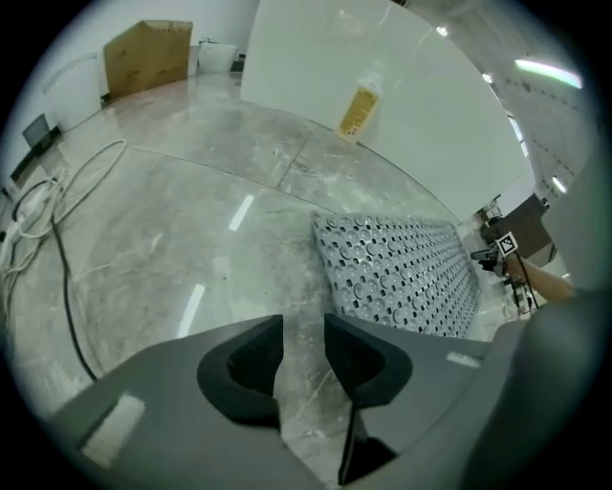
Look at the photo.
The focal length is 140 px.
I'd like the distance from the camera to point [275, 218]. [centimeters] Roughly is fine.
21
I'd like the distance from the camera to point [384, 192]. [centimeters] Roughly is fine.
37
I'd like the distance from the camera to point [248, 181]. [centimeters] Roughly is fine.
23
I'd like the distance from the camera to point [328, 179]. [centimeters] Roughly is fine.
30
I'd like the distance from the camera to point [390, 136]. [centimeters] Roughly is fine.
46
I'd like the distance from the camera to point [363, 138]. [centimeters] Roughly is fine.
50
